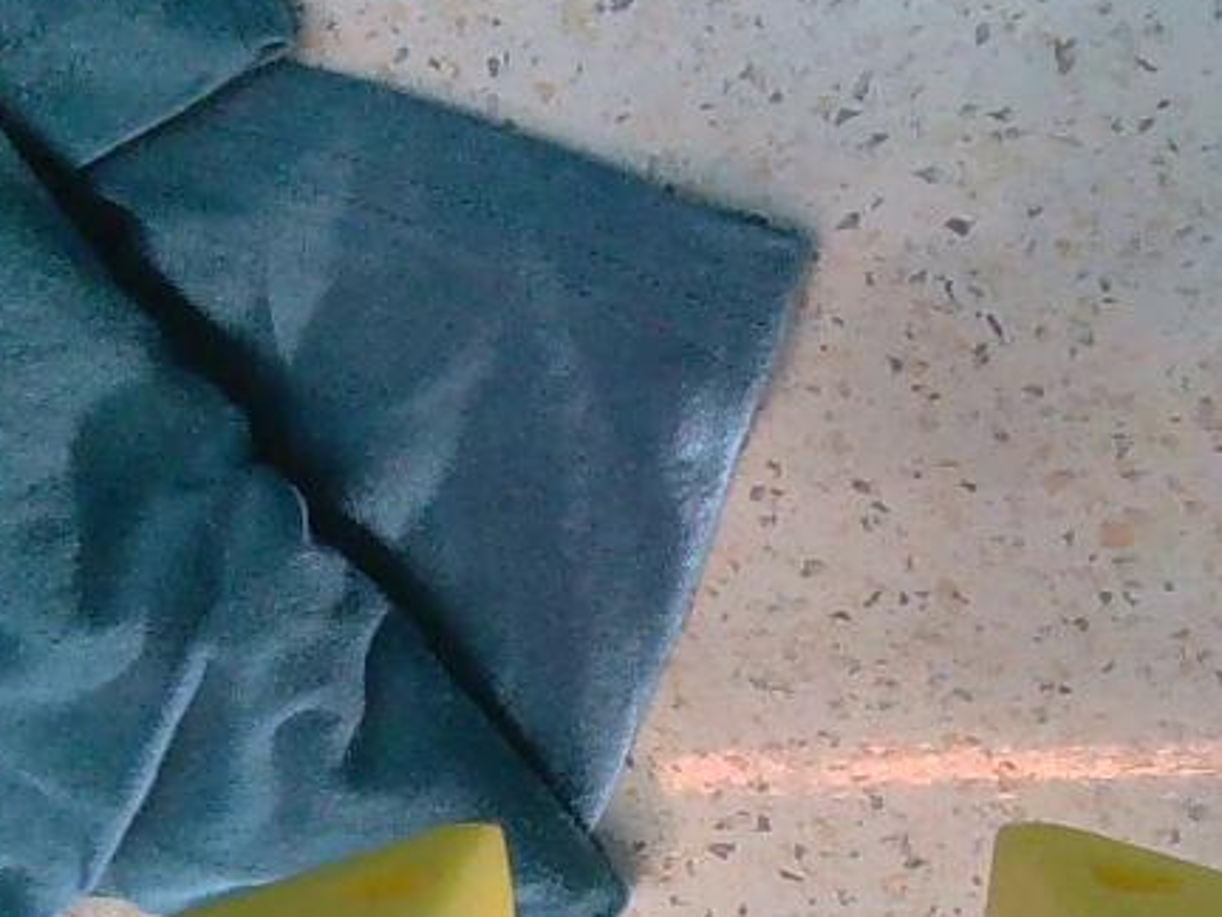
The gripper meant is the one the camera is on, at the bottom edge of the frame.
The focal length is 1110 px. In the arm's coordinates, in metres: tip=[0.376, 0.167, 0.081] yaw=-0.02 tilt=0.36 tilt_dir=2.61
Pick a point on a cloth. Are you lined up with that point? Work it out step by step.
Cloth: at (284, 428)
Spot straight below the gripper: (899, 580)
Offset right in the image ~ -0.094 m
Offset up in the image ~ 0.018 m
Image right, in the arm's axes = (cos(yaw), sin(yaw)) = (cos(-0.02), sin(-0.02)) = (1.000, -0.020)
Image up, in the arm's axes = (-sin(yaw), cos(yaw)) = (0.020, 1.000)
Move = offset right * image right + offset up * image up = -0.094 * (1.000, -0.020) + 0.018 * (0.020, 1.000) = (-0.094, 0.020) m
Goal = tip + move = (0.376, 0.167) + (-0.094, 0.020) = (0.282, 0.187) m
Length of the move = sqrt((-0.094)**2 + 0.020**2) = 0.096 m
Lined up (within 0.02 m)? 0.096 >= 0.02, so no
